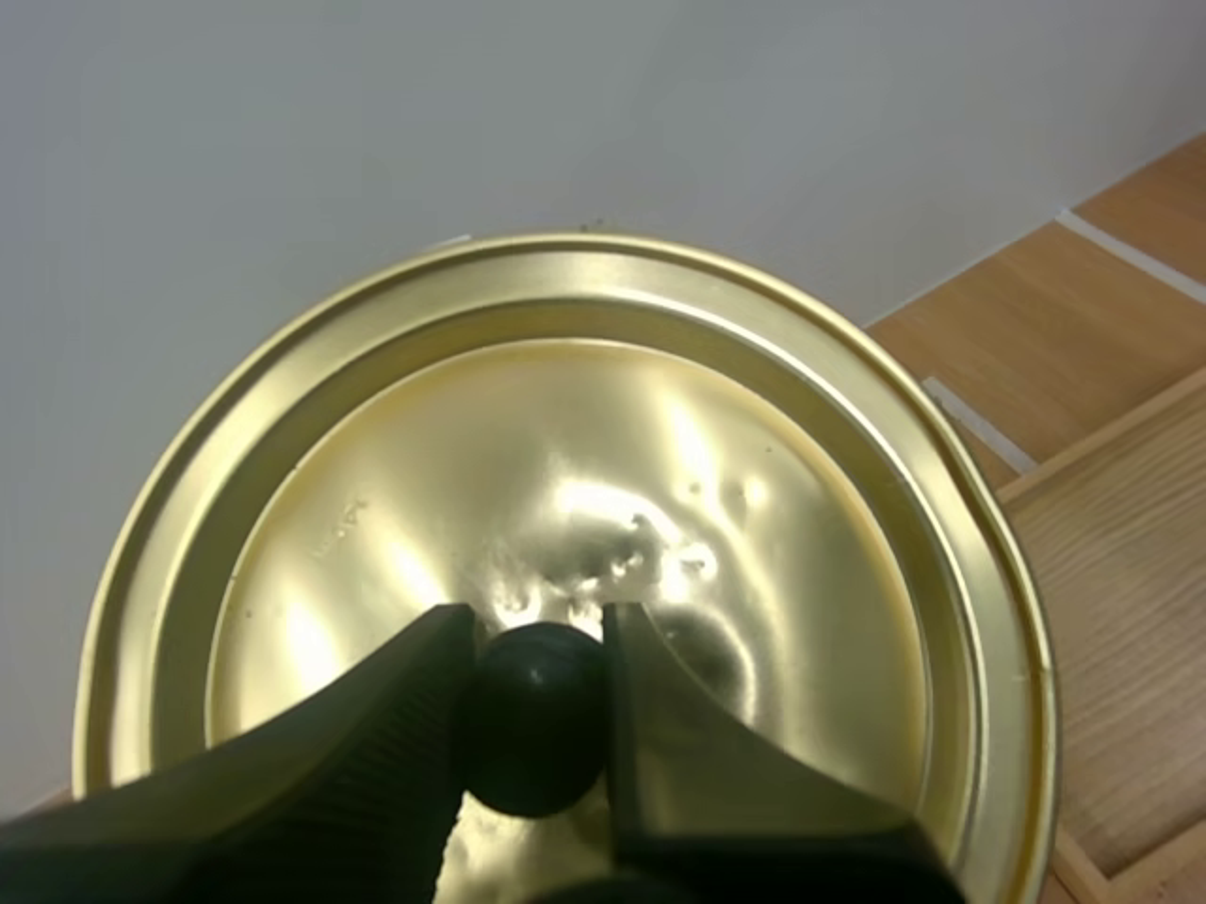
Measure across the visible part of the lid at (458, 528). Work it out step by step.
True span ≈ 16.3 cm
Opposite edges: (144, 491), (1033, 596)
Span in the image = sqrt((1033 - 144)^2 + (596 - 491)^2) = 895 px
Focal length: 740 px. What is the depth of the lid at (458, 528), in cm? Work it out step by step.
Depth = focal length * true span / span in the image = 740 * 16.3 / 895 = 13.5 cm
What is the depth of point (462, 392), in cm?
15.0
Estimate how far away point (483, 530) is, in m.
0.146
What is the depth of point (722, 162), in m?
0.346
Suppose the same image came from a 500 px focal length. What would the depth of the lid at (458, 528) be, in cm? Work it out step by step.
Depth = focal length * true span / span in the image = 500 * 16.3 / 895 = 9.1 cm
